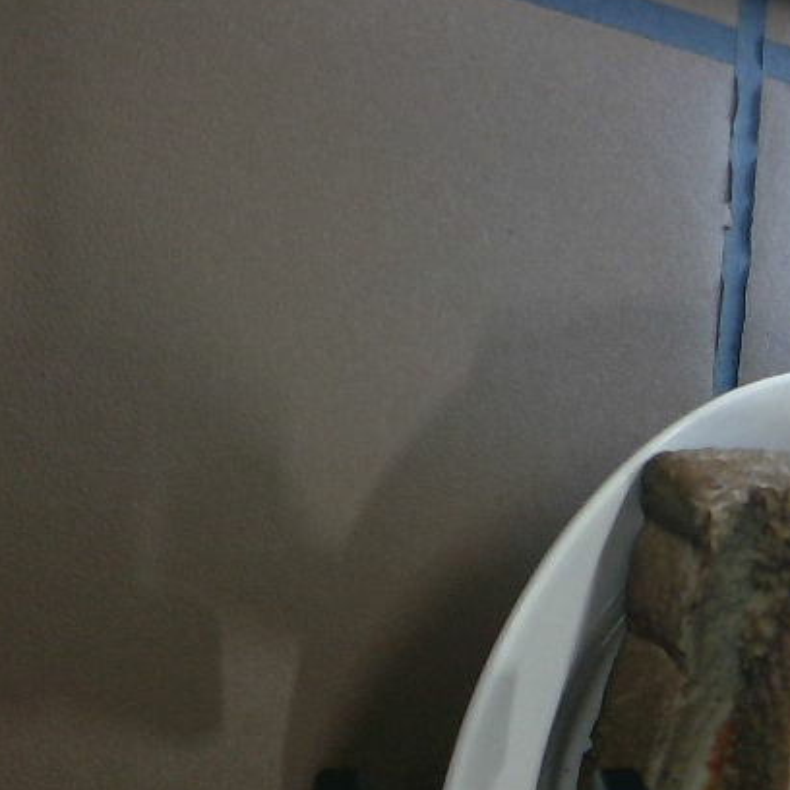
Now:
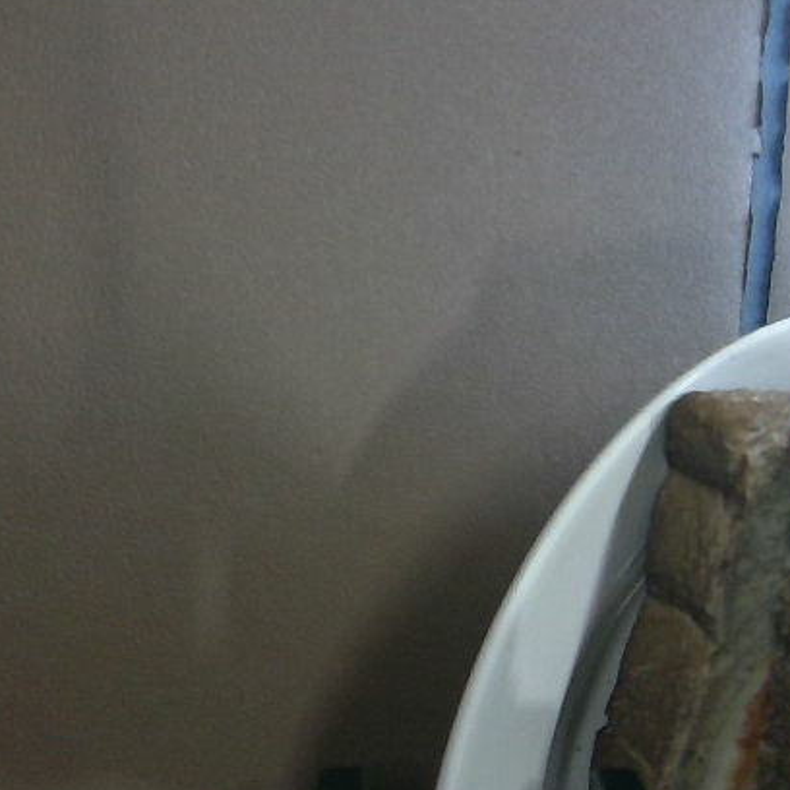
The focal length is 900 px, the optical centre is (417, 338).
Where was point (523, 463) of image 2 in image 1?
[516, 511]
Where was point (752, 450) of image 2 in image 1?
[715, 506]
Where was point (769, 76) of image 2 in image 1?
[738, 156]
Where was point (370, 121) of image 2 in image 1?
[379, 207]
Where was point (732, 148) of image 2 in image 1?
[705, 222]
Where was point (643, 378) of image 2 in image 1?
[625, 432]
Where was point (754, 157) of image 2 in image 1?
[725, 230]
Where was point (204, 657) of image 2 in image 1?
[230, 688]
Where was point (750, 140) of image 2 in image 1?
[721, 214]
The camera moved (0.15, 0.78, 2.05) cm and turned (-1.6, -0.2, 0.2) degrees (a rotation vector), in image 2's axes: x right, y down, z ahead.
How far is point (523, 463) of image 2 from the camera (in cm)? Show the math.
Same point in image 1: (516, 511)
Lens distortion: small
With the camera's turn undone = (516, 511) rotated by (1.6, 0.2, -0.2) degrees = (519, 485)
Disparity in y = 485 - 463 = 22 px
Pixels from centre = 485 - 338 = 147 px
Depth = (focal length × move down - pixels from centre × move ahead) / disparity = (900 × 0.78 - 147 × 2.05) / 22 = (702 - 301.35) / 22 = 400.65 / 22 = 18.2 cm
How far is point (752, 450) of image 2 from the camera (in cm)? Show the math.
Same point in image 1: (715, 506)
Lens distortion: small
With the camera's turn undone = (715, 506) rotated by (1.6, 0.2, -0.2) degrees = (718, 479)
Disparity in x = 718 - 752 = -34 px
Pixels from centre = 718 - 417 = 301 px
Depth = (focal length × move right - pixels from centre × move ahead) / disparity = (900 × 0.15 - 301 × 2.05) / (-34) = (135 - 617.05) / (-34) = -482.05 / (-34) = 14.2 cm
